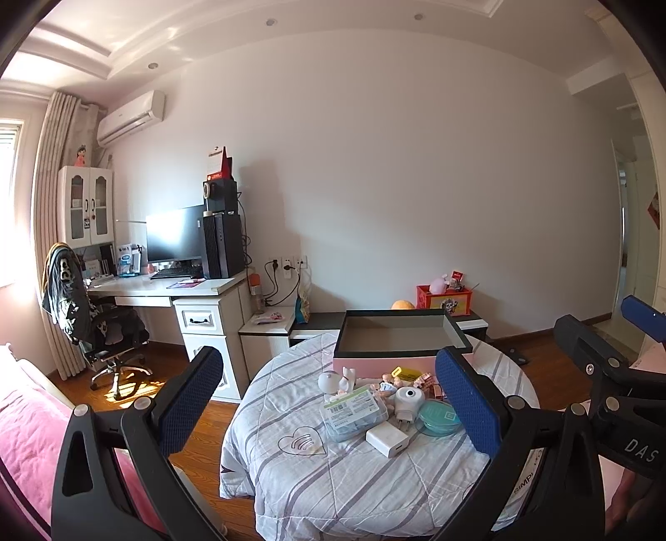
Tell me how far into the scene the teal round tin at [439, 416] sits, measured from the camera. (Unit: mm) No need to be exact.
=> The camera is 308 millimeters from the teal round tin at [439, 416].
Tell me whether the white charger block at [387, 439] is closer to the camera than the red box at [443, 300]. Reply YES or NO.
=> YES
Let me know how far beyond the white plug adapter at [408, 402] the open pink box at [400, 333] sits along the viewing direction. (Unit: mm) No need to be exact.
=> Looks like 314 millimeters.
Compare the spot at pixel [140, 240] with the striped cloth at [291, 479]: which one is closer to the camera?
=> That would be the striped cloth at [291, 479].
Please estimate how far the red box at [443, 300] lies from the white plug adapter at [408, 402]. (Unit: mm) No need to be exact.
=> Approximately 1279 millimeters.
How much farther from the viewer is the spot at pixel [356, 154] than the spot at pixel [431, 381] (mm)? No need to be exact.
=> That's about 1175 millimeters.
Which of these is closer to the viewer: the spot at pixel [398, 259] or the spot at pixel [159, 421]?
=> The spot at pixel [159, 421].
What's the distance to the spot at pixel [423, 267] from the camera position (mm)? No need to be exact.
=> The spot at pixel [423, 267] sits about 1657 millimeters away.
